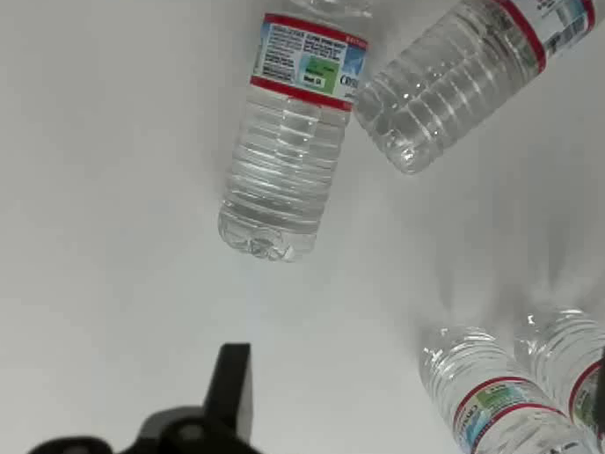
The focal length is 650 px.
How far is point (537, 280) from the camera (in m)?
0.490
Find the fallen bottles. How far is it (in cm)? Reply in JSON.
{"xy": [294, 142], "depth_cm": 37.1}
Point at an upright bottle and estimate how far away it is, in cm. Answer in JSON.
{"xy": [562, 353], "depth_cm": 44.4}
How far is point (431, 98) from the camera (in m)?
0.379
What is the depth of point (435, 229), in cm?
47.0
